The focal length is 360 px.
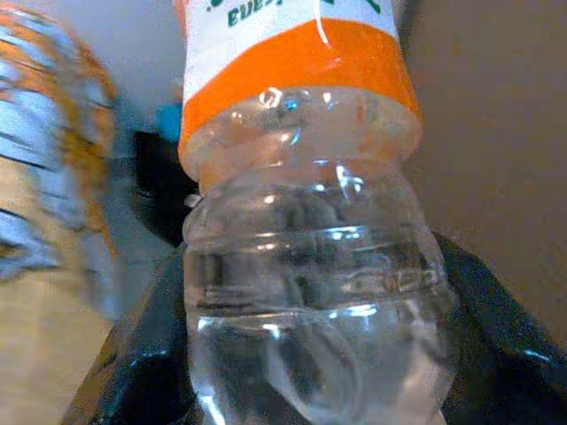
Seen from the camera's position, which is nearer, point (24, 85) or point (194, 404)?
point (194, 404)

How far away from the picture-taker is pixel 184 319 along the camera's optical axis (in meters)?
0.068

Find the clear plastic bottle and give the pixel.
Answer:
(310, 265)

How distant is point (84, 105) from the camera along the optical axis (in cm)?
76.9

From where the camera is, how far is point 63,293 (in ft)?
1.034

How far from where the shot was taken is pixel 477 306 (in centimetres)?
6.5

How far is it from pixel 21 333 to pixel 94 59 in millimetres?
1031

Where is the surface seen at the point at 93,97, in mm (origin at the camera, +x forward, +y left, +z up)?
(951, 503, 297)

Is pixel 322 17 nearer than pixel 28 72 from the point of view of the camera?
Yes

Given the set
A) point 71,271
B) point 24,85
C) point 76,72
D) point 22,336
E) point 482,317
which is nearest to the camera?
point 482,317

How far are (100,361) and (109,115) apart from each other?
3.709 feet

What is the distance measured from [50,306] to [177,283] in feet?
0.929

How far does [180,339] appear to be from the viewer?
0.064 metres

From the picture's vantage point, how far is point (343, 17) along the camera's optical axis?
6.7cm

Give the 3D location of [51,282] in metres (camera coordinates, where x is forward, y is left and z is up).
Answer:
(0.309, 0.199, -0.063)

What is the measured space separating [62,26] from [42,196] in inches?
32.50

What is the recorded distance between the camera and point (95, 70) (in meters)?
1.057

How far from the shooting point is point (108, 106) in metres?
1.084
